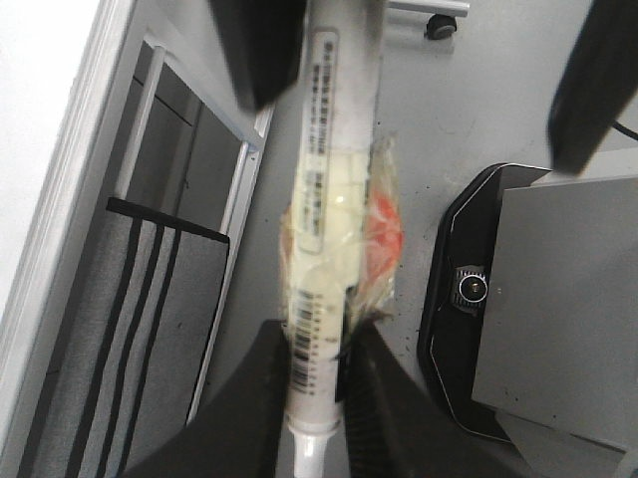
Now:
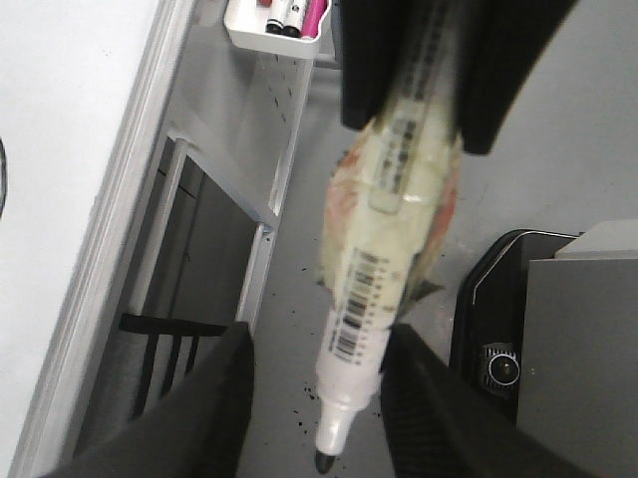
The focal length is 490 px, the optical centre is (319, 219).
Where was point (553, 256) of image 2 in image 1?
[529, 185]
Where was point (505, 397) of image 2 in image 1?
[473, 314]
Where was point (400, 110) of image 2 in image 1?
moved
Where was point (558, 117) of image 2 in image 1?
[550, 53]
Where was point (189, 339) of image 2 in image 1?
[172, 230]
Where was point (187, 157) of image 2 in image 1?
[166, 65]
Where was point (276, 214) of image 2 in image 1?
[261, 135]
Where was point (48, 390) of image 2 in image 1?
[39, 231]
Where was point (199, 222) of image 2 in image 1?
[197, 151]
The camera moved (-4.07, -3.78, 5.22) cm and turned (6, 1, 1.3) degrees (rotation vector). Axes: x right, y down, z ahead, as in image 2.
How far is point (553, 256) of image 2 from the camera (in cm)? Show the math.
In image 1: (529, 185)
Lens distortion: small
Corrected for the turn = (529, 185) rotated by (-6, -1, -1.3) degrees = (518, 232)
Shift in x = 518 - 553 = -35 px
Pixels from centre = 518 - 319 = 199 px
Depth = (focal length * move right - pixels from centre * move ahead) / shift = (490 * (-4.07) - 199 * 5.22) / (-35) = (-1994.3 - 1038.78) / (-35) = -3033.08 / (-35) = 86.7 cm
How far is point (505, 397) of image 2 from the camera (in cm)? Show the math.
In image 1: (473, 314)
Lens distortion: small
Corrected for the turn = (473, 314) rotated by (-6, -1, -1.3) degrees = (470, 364)
Shift in x = 470 - 505 = -35 px
Pixels from centre = 470 - 319 = 151 px
Depth = (focal length * move right - pixels from centre * move ahead) / shift = (490 * (-4.07) - 151 * 5.22) / (-35) = (-1994.3 - 788.22) / (-35) = -2782.52 / (-35) = 79.5 cm
